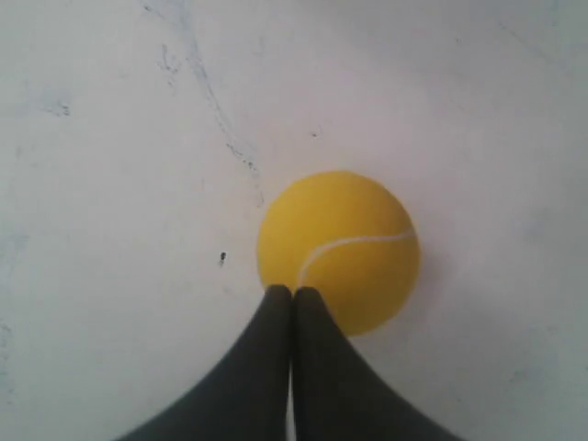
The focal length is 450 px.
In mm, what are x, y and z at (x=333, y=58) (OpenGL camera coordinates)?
(18, 62, -196)

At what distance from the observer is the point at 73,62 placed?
0.644ft

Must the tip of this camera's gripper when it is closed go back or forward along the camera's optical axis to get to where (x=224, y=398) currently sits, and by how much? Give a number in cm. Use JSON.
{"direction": "back", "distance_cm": 5.2}

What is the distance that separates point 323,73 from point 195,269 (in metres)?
0.101

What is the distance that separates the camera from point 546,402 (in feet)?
0.640

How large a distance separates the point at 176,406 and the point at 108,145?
0.503ft

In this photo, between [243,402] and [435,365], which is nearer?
[243,402]

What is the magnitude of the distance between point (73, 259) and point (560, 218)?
0.209 metres

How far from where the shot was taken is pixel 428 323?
0.640 ft

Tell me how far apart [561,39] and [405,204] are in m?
0.098

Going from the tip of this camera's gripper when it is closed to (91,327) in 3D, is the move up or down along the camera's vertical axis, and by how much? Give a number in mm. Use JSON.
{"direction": "down", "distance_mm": 22}

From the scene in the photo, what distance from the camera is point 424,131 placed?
0.643 ft

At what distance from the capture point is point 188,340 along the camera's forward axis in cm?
19.5

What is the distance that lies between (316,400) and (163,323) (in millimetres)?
140

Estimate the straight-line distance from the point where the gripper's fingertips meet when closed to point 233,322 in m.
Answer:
0.081

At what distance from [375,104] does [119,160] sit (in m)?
0.113

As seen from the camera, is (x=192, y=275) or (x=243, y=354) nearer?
(x=243, y=354)

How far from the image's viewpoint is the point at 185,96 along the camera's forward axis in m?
0.196

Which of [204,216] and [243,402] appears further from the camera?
[204,216]

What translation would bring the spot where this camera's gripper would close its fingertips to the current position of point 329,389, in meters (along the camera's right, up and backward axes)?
(0.006, 0.002, 0.048)

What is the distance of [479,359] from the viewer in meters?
0.195

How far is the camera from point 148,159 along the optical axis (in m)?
0.196

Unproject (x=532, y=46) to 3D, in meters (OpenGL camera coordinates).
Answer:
(0.103, 0.067, -0.197)

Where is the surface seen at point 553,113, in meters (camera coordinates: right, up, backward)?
(0.112, 0.038, -0.196)

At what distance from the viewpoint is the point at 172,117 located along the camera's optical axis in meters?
0.196
